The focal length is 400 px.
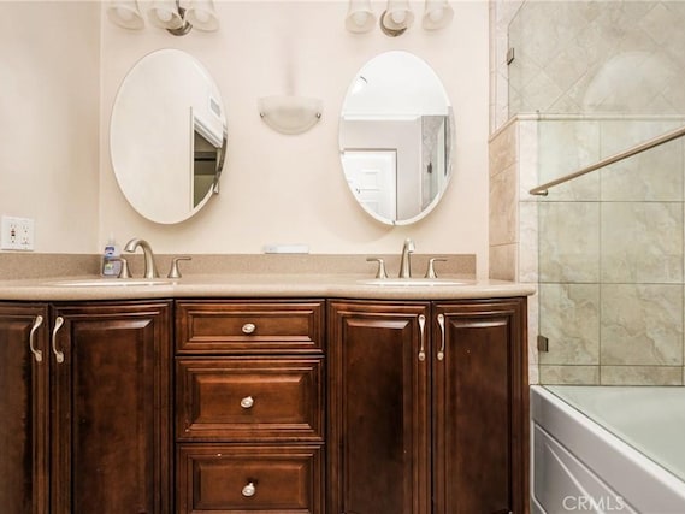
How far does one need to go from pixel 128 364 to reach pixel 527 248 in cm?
136

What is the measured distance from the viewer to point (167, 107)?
5.75 ft

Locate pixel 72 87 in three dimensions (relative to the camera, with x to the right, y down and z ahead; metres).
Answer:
(-1.06, -0.67, 1.63)

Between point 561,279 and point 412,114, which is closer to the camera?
point 561,279

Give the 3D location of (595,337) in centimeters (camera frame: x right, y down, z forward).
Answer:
(86, 27, 134)

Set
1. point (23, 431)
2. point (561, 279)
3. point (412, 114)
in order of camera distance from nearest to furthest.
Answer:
point (23, 431), point (561, 279), point (412, 114)

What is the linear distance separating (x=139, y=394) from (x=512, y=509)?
45.7 inches

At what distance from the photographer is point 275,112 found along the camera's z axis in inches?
67.1

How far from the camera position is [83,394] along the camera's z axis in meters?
1.15

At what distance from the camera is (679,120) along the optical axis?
119 cm

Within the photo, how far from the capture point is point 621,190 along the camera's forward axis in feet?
4.08

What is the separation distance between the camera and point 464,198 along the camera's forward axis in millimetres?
1739

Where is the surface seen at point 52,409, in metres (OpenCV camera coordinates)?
(-0.79, 0.42, 1.13)

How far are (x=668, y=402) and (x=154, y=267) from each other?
6.13 ft

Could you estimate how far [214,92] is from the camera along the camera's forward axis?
1.73 meters

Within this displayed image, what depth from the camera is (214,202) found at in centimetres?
175

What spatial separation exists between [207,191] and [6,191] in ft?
2.11

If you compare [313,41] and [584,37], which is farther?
[313,41]

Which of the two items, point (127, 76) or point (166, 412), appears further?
point (127, 76)

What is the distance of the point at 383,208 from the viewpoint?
1.71m

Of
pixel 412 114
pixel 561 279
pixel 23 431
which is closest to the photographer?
pixel 23 431

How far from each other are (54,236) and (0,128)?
0.40 metres

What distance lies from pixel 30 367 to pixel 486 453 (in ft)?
4.30
